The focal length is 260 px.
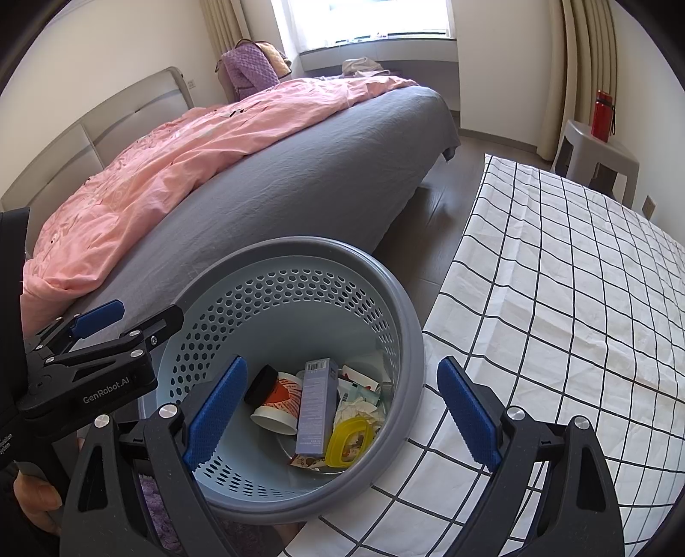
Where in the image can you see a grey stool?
(599, 150)

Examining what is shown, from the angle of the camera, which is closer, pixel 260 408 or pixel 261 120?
pixel 260 408

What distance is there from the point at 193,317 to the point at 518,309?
33.6 cm

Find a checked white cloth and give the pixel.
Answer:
(569, 291)

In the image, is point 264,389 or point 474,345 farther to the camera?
point 264,389

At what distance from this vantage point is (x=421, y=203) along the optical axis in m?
1.100

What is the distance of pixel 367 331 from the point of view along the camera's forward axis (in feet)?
0.970

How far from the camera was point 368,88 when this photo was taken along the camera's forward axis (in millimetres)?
637

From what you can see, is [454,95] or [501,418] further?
[454,95]

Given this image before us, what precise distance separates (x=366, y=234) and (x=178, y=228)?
0.383 metres

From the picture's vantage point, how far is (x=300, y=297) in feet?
1.061

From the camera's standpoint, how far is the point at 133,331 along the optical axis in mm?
113

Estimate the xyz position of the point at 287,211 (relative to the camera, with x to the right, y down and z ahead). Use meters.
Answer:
(-0.082, -0.112, 0.375)

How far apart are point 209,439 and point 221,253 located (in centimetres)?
28.6

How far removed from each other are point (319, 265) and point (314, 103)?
47.8 cm

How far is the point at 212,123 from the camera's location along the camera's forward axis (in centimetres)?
65.6

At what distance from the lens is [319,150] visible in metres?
0.430

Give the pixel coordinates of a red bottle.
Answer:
(601, 109)

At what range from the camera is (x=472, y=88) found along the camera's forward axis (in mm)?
1223

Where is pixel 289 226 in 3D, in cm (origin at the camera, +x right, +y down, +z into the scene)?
(-8.0, -9.0, 38.1)
